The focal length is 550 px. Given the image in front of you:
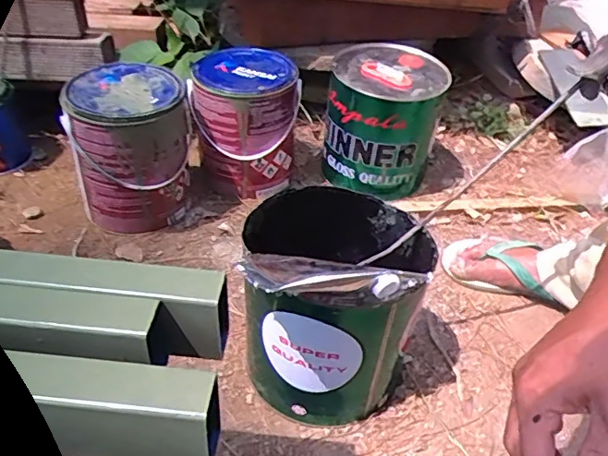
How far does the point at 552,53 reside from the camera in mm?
1093

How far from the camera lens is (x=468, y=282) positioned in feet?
2.63

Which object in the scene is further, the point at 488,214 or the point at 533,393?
the point at 488,214

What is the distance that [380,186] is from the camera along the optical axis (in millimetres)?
903

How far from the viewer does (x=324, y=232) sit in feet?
2.11

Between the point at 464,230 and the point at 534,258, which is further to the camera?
the point at 464,230

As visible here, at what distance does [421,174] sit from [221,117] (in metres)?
0.38

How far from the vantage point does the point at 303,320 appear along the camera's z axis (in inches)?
20.25

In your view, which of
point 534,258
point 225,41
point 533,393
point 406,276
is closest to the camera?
point 533,393

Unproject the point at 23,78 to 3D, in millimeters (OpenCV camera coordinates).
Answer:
(-471, -251, 917)

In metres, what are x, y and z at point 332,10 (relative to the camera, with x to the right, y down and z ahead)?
(0.049, -0.382, 0.959)

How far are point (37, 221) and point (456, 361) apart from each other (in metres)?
0.65

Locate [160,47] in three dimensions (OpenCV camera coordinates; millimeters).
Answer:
(-249, -313, 947)

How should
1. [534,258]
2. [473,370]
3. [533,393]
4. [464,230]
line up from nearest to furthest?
[533,393]
[473,370]
[534,258]
[464,230]

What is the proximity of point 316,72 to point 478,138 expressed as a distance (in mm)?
352

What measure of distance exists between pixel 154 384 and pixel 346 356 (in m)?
0.28

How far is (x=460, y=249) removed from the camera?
0.83 m

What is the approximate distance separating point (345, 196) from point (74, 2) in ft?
1.84

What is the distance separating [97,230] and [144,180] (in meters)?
0.12

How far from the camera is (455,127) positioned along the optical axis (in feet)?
3.58

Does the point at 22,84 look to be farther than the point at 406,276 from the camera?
Yes

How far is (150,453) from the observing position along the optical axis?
298mm

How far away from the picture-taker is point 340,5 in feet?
3.14
